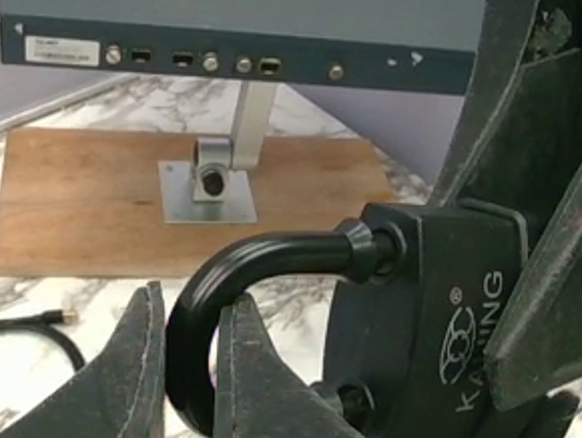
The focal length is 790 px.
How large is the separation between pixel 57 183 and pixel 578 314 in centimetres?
73.1

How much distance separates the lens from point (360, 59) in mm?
577

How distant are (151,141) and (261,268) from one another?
2.601ft

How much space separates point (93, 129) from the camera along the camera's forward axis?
0.917m

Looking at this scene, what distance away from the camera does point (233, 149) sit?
814 millimetres

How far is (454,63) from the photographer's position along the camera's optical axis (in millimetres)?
594

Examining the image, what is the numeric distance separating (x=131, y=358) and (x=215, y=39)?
0.464m

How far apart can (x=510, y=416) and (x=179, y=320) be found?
0.090 m

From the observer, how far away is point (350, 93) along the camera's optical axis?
40.39 inches

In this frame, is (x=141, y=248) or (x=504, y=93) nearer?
(x=504, y=93)

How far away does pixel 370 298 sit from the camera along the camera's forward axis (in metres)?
0.169

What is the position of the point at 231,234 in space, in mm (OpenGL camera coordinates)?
(-63, -16, -826)

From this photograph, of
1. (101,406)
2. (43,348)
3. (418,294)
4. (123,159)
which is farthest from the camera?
(123,159)

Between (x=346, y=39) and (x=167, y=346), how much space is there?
482 mm

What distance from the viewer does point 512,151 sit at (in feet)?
0.685

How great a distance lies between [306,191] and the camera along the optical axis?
0.899 metres

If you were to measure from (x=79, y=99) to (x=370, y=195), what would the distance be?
14.87 inches

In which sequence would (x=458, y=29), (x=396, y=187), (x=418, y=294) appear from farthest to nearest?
(x=396, y=187), (x=458, y=29), (x=418, y=294)

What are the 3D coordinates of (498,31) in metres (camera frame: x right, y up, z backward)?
(0.056, 0.051, -0.216)

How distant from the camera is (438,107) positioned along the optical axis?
948 millimetres

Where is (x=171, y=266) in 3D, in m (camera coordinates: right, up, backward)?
(-0.120, -0.047, -0.780)

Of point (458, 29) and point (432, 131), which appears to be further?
point (432, 131)

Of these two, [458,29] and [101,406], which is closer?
[101,406]
